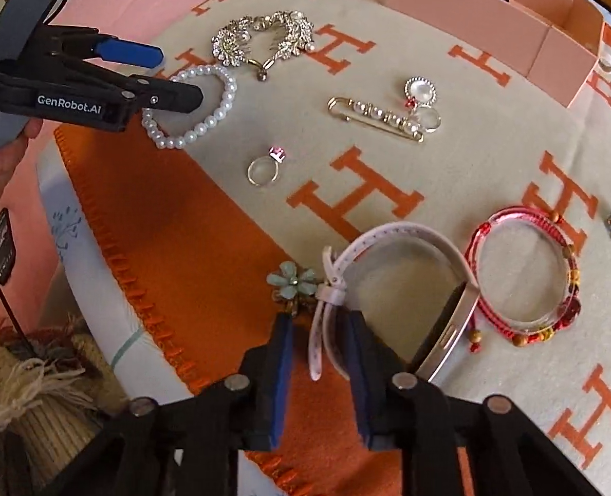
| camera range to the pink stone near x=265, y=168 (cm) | 15.8 |
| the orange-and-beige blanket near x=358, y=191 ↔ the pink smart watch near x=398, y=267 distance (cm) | 4.1 |
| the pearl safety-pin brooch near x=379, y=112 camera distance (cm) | 15.4 |
